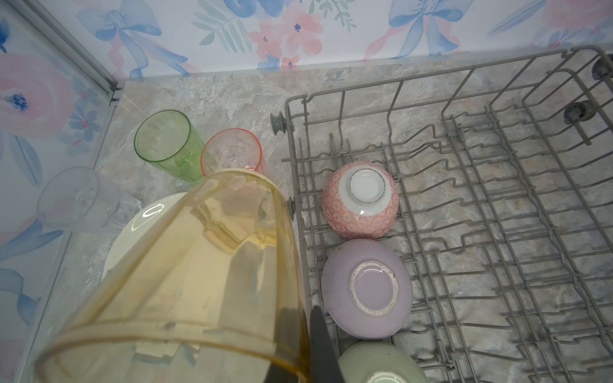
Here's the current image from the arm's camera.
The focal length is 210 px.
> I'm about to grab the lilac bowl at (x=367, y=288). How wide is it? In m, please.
About 0.10 metres.
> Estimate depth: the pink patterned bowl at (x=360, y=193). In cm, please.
About 28 centimetres.
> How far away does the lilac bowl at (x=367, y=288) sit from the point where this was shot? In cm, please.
About 23 centimetres.
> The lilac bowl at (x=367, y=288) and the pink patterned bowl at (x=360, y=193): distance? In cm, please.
About 11 centimetres.
